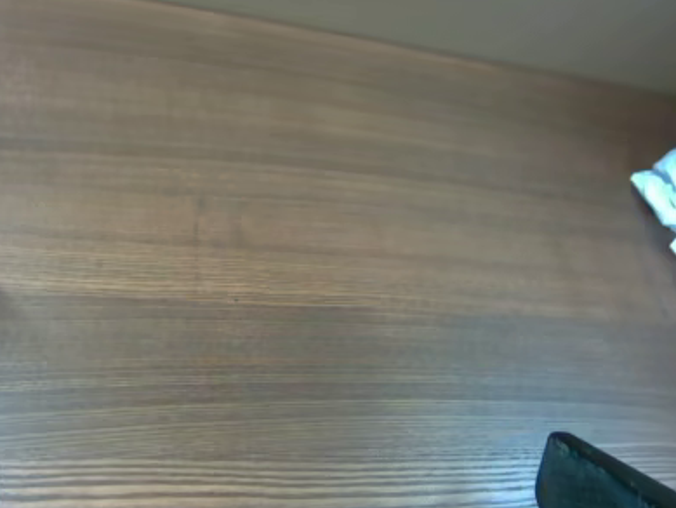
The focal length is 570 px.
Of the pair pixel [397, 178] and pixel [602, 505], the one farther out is pixel [397, 178].
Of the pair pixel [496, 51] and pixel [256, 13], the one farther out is pixel [496, 51].
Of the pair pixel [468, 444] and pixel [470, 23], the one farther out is pixel [470, 23].
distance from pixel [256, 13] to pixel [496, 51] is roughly 31.8 cm
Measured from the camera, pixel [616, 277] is 60.9 cm away.
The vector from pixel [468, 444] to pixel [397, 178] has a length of 26.3 cm.
